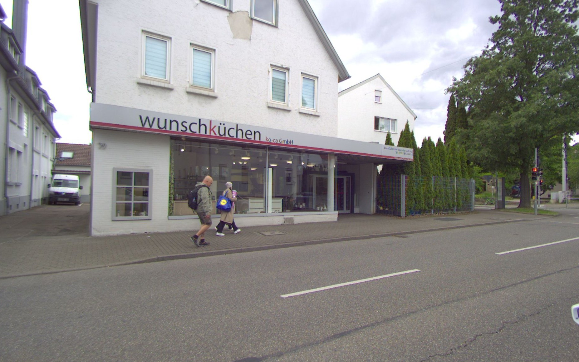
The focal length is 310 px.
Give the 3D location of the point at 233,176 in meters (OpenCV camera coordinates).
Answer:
(-3.69, -0.25, 20.26)

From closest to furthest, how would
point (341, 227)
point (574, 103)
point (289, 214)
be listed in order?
point (341, 227) < point (289, 214) < point (574, 103)

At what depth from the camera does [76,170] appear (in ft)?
102

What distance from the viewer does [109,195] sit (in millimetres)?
8936

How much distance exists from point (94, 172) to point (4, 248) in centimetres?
267

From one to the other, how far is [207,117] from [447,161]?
1527cm

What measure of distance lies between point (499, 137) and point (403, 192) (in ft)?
41.1

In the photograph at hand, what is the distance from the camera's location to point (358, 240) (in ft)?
30.2

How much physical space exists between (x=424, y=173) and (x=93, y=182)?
15.5 metres

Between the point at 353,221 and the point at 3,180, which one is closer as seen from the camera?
the point at 353,221

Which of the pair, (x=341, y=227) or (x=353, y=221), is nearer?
(x=341, y=227)

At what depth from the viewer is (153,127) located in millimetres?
9107

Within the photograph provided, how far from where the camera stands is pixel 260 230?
32.9 ft

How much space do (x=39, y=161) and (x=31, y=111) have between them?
5.26 meters

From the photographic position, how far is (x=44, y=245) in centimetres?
733

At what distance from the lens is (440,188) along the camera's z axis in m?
17.9

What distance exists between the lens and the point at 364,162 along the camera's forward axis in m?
18.1

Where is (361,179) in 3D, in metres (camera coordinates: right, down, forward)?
(4.29, -0.10, 18.22)

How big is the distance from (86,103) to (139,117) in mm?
1291

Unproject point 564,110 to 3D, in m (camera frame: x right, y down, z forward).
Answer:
(19.96, -4.94, 22.43)

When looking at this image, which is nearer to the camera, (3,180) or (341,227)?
(341,227)

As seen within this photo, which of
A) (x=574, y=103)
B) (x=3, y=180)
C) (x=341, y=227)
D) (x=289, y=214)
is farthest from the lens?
(x=574, y=103)

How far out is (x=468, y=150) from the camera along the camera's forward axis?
22.5 m
